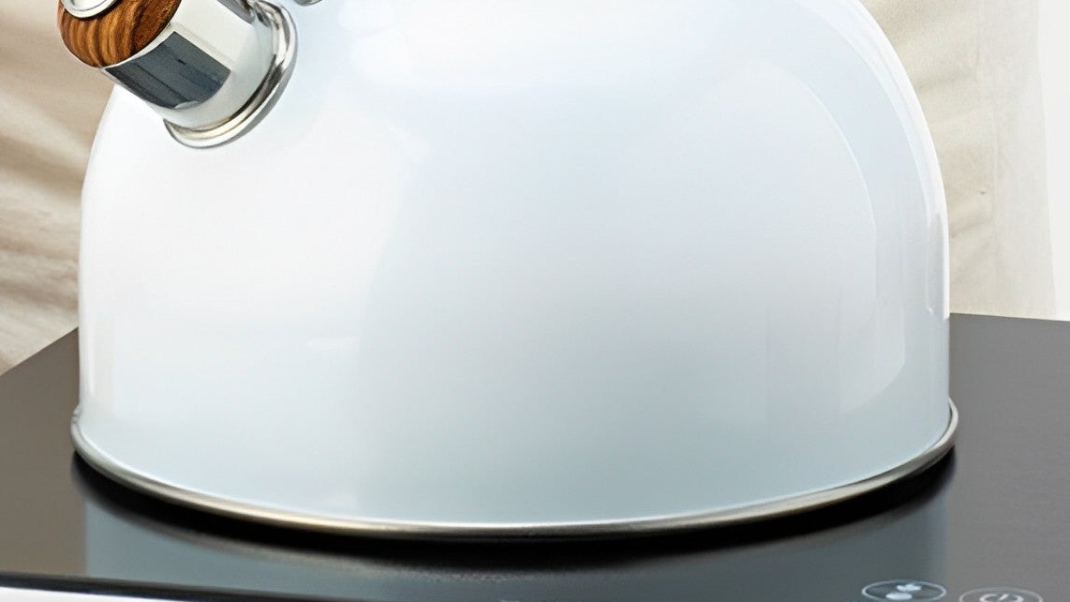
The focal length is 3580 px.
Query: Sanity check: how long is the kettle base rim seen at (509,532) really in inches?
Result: 7.8 inches
